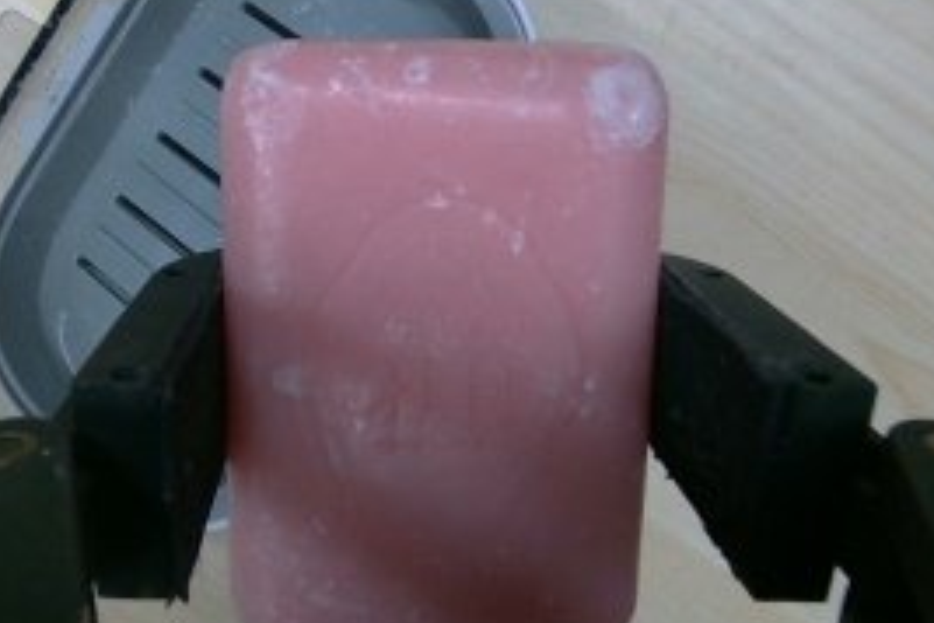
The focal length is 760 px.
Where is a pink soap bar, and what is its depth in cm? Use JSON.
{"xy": [446, 166], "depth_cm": 7.9}
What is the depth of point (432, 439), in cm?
8.3
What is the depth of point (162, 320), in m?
0.081
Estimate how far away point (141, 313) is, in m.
0.083
